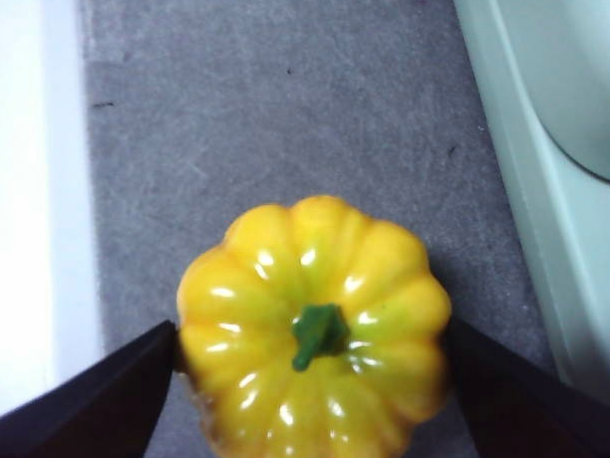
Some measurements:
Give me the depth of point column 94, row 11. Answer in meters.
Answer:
It's roughly 0.196 meters from the lens.
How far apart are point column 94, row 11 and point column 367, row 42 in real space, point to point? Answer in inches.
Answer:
4.6 inches
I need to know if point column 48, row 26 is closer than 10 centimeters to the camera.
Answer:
Nope.
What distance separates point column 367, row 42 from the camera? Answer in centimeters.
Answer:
That's 18.4 centimeters.
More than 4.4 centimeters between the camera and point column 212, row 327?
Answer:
Yep.
